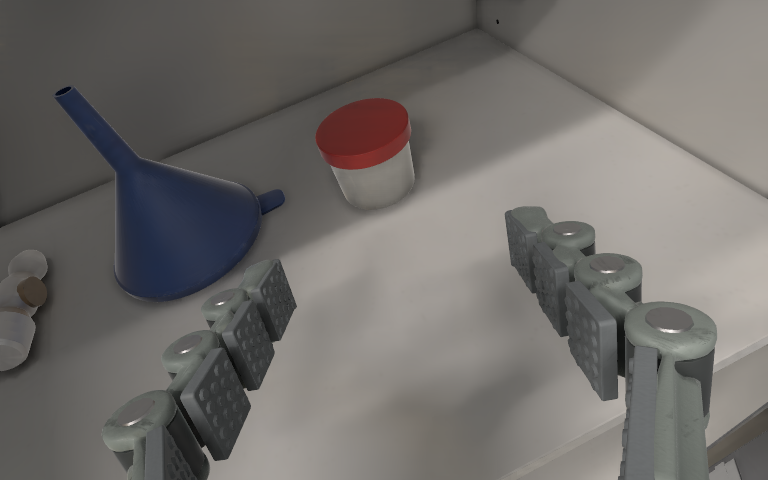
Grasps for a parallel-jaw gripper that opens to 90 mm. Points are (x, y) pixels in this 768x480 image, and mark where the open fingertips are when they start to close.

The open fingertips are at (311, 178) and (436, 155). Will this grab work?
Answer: Yes

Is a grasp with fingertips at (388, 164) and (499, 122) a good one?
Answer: No

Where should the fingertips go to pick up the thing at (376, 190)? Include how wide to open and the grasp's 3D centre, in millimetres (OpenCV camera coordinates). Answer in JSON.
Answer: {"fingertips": [[314, 179], [429, 143]], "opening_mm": 84, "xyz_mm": [-9, -55, 291]}

